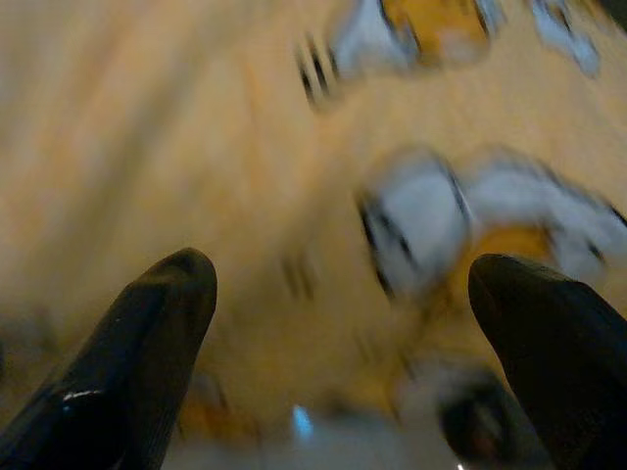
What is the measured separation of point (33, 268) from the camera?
0.187 metres

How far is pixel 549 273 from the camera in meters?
0.080

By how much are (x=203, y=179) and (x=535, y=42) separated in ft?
1.109

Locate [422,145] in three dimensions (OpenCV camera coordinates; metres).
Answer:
(0.072, -0.058, 0.262)

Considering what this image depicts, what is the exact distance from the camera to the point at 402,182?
0.858 feet

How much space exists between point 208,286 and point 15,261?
0.140 m

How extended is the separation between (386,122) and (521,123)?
12.9 cm

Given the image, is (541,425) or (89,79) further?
(89,79)

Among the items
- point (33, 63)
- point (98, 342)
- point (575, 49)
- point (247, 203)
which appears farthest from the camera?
point (575, 49)

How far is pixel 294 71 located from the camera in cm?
22.0

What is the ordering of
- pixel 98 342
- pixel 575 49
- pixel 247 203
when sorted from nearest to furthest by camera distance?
pixel 98 342 → pixel 247 203 → pixel 575 49

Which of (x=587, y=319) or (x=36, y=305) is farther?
(x=36, y=305)

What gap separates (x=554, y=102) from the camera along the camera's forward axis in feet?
1.094

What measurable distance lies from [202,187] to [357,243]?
0.109 meters

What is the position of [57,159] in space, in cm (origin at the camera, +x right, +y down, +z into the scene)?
(-11.3, -3.3, 17.6)

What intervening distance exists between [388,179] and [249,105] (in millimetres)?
100

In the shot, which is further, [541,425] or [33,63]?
[33,63]

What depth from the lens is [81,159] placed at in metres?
0.180

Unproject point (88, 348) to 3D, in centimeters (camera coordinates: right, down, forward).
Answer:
(-3.5, 1.8, 6.1)

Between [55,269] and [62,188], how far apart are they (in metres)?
0.041

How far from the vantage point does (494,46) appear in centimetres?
32.1

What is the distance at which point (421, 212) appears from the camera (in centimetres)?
27.6

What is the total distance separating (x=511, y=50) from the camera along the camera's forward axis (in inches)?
13.12
